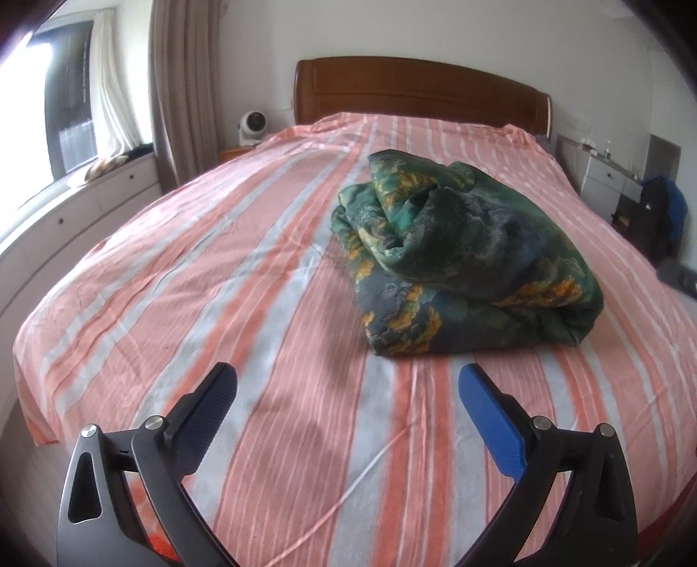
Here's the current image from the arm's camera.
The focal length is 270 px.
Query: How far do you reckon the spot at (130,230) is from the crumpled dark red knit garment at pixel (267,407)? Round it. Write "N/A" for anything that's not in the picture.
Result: N/A
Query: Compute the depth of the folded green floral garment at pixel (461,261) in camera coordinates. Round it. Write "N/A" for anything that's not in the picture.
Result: Estimated at 17 cm.
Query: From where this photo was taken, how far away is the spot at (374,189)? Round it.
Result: About 29 cm from the camera.
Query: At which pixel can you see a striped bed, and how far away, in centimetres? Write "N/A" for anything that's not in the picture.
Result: (183,279), 32 cm
